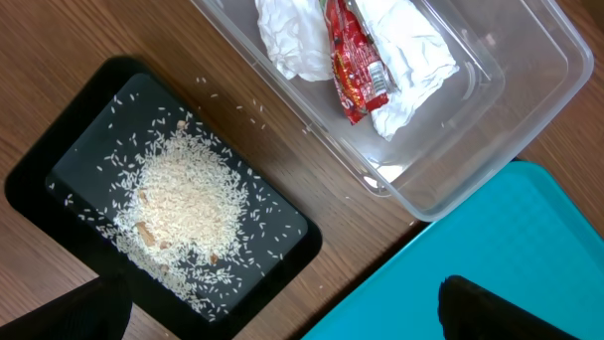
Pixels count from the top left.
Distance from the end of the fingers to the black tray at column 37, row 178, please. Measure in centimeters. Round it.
About 35 cm.
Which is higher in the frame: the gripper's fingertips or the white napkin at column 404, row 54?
The white napkin at column 404, row 54.
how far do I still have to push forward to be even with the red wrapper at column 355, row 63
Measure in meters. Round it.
About 0.26 m.
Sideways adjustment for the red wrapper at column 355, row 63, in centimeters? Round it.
7 cm right.
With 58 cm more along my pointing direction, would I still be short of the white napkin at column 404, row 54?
No.
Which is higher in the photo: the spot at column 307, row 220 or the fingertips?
The spot at column 307, row 220.
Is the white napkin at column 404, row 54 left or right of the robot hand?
Right.
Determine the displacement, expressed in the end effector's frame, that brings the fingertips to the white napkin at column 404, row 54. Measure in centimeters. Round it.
12 cm right; 4 cm up; 26 cm forward.
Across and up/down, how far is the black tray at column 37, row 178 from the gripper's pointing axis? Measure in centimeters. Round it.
26 cm left; 8 cm down.
